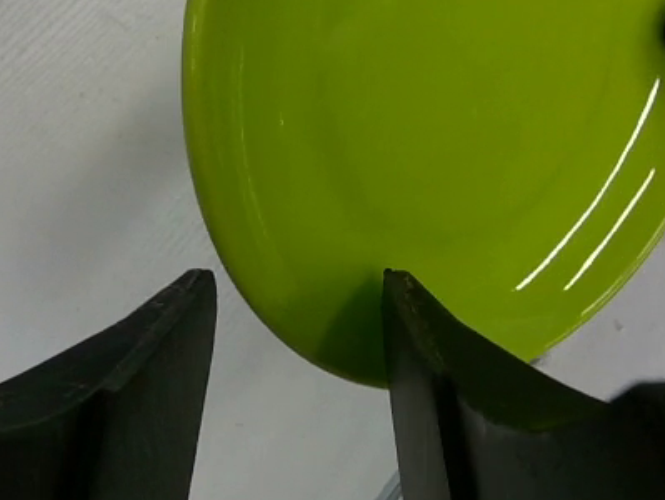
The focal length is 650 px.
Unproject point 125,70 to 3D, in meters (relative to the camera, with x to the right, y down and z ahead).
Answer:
(-0.107, -0.093, 0.331)

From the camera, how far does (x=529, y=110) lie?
0.168 metres

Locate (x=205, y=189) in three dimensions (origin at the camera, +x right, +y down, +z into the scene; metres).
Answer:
(-0.024, -0.012, 0.123)

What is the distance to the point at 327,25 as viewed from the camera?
0.454 feet

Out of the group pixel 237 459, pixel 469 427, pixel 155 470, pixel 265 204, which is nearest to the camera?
pixel 469 427

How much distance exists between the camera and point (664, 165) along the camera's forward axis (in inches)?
7.19

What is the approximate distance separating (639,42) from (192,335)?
0.139m

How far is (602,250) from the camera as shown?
0.186m

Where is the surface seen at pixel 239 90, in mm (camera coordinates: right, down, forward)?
(-19, -32, 128)

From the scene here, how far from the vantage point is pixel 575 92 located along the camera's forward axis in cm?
17.3

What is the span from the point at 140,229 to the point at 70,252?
0.037 m

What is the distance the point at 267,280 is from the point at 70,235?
230mm

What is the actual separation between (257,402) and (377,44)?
11.16 inches

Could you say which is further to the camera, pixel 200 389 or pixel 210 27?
pixel 200 389

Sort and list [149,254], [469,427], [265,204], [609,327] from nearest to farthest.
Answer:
[469,427]
[265,204]
[149,254]
[609,327]

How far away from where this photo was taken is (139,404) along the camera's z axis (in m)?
0.092

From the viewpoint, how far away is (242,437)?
387mm

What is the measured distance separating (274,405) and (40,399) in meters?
0.324

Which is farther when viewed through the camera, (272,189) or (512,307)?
(512,307)

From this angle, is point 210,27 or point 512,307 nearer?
point 210,27

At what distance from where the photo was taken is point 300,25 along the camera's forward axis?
5.29 inches

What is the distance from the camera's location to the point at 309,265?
0.479ft

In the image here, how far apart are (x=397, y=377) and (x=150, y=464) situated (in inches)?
1.87
